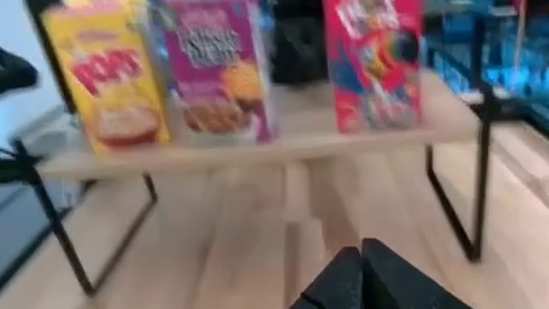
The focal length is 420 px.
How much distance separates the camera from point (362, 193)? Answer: 56.5 centimeters
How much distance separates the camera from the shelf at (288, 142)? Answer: 37.3 centimeters
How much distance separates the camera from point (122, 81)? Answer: 39.2 centimeters
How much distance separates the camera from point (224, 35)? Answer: 34.6 centimeters
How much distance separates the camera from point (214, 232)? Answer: 53.8 centimeters
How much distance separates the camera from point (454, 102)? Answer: 39.8 centimeters
